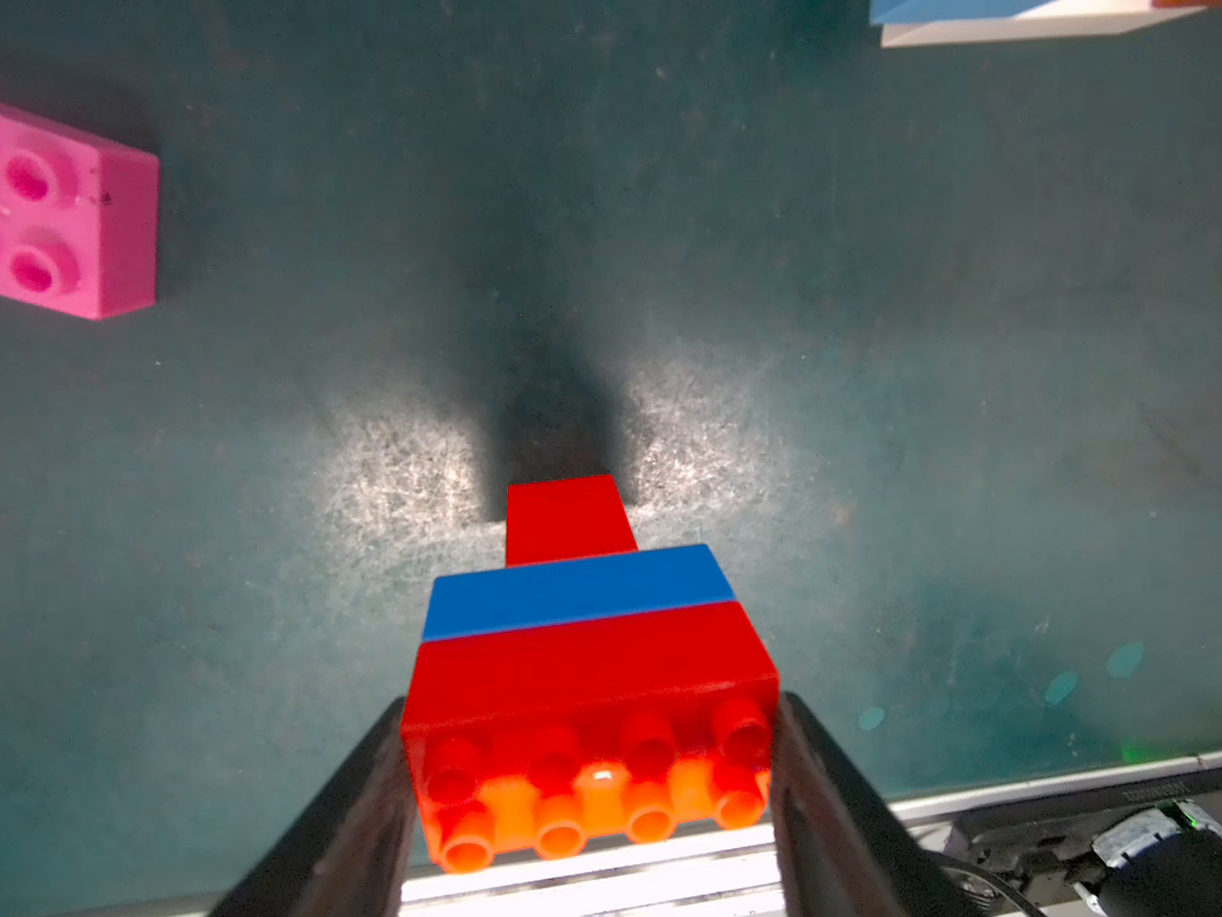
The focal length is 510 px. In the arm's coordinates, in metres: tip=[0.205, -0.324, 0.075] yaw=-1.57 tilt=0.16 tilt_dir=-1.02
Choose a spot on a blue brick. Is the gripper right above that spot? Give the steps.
Blue brick: pixel (673, 578)
Spot straight below the gripper: (589, 738)
Offset right in the image ≈ 0.018 m
Offset up in the image ≈ 0.023 m
Image right, in the arm's axes = (cos(yaw), sin(yaw)) = (cos(-1.57), sin(-1.57)) = (0.001, -1.000)
Image up, in the arm's axes = (-sin(yaw), cos(yaw)) = (1.000, 0.001)
Move = offset right × image right + offset up × image up = 0.018 × (0.001, -1.000) + 0.023 × (1.000, 0.001) = (0.023, -0.018) m
New position = tip + move = (0.205, -0.324) + (0.023, -0.018) = (0.228, -0.342) m
Distance to move = √(0.023² + (-0.018)²) = 0.029 m
Lined up (within 0.02 m)? 0.029 ≥ 0.02, so no
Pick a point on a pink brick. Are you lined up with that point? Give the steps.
Pink brick: pixel (26, 199)
Spot straight below the gripper: (589, 738)
Offset right in the image ≈ -0.098 m
Offset up in the image ≈ 0.087 m
Image right, in the arm's axes = (cos(yaw), sin(yaw)) = (cos(-1.57), sin(-1.57)) = (0.001, -1.000)
Image up, in the arm's axes = (-sin(yaw), cos(yaw)) = (1.000, 0.001)
Move = offset right × image right + offset up × image up = -0.098 × (0.001, -1.000) + 0.087 × (1.000, 0.001) = (0.087, 0.098) m
New position = tip + move = (0.205, -0.324) + (0.087, 0.098) = (0.292, -0.226) m
Distance to move = √(0.087² + 0.098²) = 0.131 m
Lined up (within 0.02 m)? 0.131 ≥ 0.02, so no
